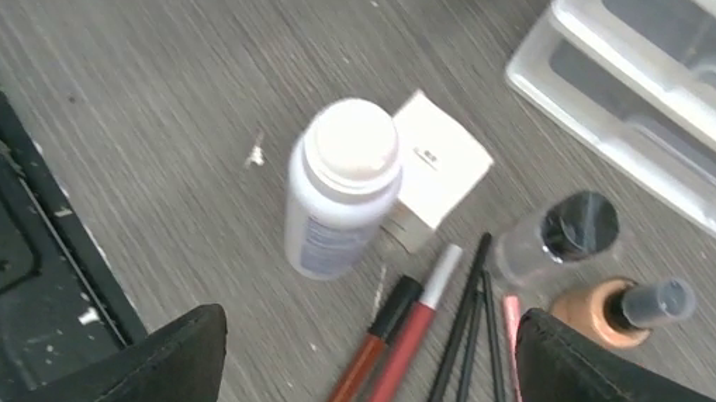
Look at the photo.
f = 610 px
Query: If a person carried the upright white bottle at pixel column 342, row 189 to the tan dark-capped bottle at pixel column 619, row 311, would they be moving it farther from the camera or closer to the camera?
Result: farther
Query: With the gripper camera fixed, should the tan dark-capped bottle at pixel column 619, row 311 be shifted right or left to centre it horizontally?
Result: left
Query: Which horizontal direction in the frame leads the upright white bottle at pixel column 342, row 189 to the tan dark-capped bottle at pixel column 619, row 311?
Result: right
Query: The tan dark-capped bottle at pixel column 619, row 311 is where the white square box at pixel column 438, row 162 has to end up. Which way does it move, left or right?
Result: right
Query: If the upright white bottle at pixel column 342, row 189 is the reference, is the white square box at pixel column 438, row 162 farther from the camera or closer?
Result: farther
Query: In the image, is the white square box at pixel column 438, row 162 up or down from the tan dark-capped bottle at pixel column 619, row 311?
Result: up
